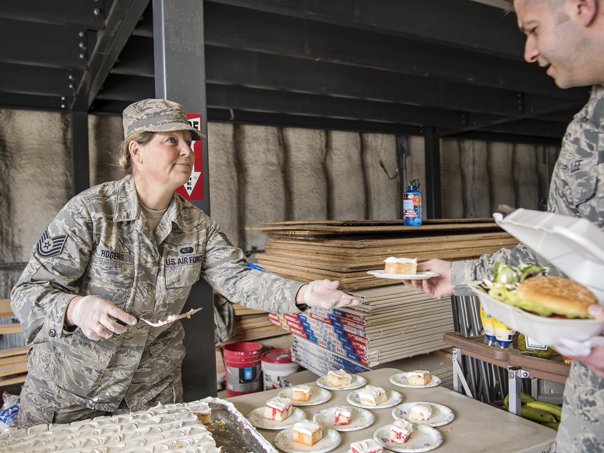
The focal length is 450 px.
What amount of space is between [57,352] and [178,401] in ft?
2.29

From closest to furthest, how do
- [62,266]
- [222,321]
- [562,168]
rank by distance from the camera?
[562,168]
[62,266]
[222,321]

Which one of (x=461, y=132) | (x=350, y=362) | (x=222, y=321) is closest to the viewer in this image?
(x=350, y=362)

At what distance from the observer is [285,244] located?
4342 mm

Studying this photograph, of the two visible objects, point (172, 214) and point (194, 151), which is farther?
point (194, 151)

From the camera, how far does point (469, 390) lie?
2339 mm

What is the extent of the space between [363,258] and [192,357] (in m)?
1.46

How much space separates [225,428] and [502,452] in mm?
1076

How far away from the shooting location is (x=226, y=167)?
22.7ft

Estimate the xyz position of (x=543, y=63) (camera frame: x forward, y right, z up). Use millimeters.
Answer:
(1398, 745, 504)

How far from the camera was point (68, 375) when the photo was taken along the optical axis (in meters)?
2.10

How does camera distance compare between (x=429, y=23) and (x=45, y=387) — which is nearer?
(x=45, y=387)

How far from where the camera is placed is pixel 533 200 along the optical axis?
1061 cm

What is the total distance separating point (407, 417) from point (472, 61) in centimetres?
453

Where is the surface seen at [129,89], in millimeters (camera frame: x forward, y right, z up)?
(5557, -2151, 1712)

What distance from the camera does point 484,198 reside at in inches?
382

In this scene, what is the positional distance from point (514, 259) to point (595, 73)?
65cm

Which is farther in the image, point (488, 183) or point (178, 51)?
point (488, 183)

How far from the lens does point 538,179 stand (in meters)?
10.6

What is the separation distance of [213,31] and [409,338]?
297cm

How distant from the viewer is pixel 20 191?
5.85 metres

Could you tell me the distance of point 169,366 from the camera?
2.39 metres

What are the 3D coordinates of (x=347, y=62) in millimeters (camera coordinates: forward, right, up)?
(4545, 464, 1655)
